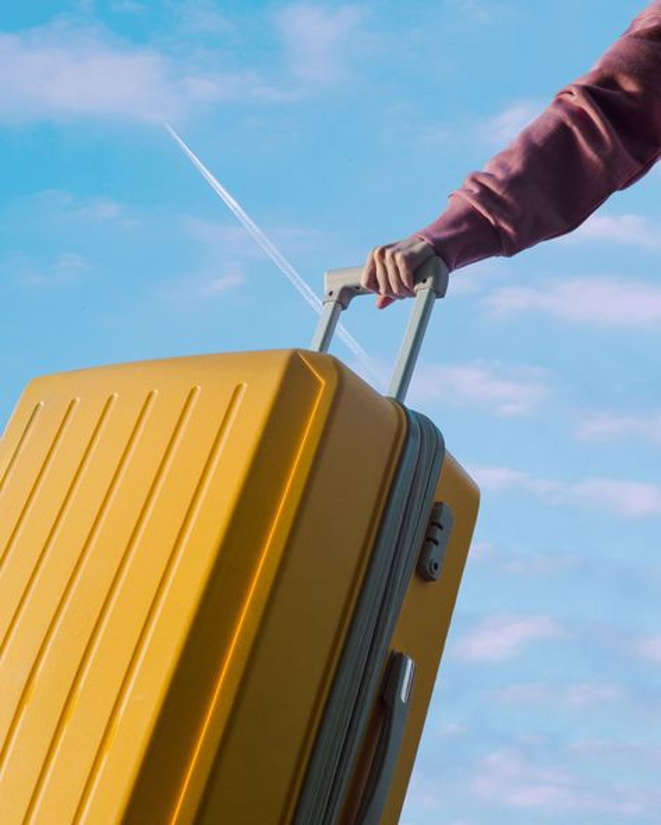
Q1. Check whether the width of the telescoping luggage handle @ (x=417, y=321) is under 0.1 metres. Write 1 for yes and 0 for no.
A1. 0

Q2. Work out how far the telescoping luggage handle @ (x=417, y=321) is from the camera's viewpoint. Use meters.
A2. 2.40

